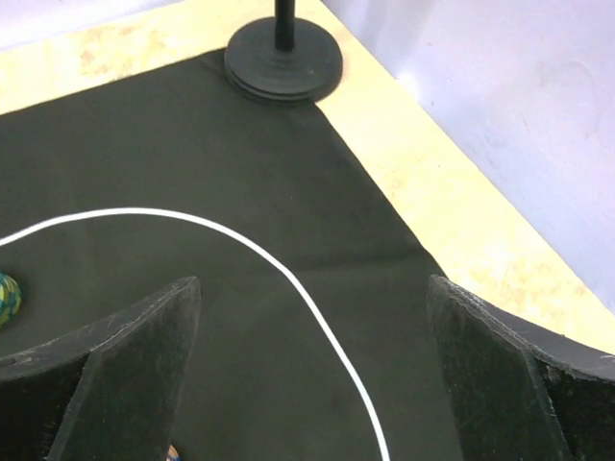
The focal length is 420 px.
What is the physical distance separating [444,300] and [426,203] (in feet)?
0.692

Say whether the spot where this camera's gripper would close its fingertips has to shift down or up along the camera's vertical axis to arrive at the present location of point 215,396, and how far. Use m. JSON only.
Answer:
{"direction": "down", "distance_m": 0.073}

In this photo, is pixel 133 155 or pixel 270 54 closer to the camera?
pixel 133 155

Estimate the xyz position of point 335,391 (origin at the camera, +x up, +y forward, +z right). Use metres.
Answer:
(-0.100, 0.258, 0.018)

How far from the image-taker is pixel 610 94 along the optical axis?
0.262 m

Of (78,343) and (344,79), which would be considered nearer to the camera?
(78,343)

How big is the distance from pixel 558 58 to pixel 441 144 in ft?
0.347

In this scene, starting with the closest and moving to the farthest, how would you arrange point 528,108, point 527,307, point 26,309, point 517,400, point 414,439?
point 517,400 < point 414,439 < point 26,309 < point 527,307 < point 528,108

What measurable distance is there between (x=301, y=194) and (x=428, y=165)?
11.1 centimetres

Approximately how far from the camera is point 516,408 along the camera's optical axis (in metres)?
0.085

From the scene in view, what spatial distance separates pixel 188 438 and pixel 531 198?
1.036 feet

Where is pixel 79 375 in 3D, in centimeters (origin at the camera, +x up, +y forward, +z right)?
(-2.6, 7.6, -4.1)

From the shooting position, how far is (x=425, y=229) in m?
0.319

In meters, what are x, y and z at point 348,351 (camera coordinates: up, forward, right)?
(-0.079, 0.270, 0.027)

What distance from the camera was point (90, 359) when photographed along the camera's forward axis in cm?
8.0

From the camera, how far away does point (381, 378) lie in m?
0.263

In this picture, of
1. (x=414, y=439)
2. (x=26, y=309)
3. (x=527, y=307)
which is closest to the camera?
(x=414, y=439)

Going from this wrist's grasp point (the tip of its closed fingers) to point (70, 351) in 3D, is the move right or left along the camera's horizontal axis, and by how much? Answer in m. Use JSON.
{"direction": "left", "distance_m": 0.048}

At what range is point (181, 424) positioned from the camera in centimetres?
24.5

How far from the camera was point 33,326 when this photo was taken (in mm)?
267

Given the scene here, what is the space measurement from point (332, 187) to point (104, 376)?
0.862 feet

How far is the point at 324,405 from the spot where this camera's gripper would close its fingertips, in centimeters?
13.3

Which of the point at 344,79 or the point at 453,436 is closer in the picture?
the point at 453,436

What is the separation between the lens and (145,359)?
10.5 cm

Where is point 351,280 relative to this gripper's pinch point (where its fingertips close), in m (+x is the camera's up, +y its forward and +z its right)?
(-0.007, 0.147, 0.030)

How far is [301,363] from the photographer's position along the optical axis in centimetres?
26.6

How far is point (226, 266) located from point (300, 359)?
0.083 metres
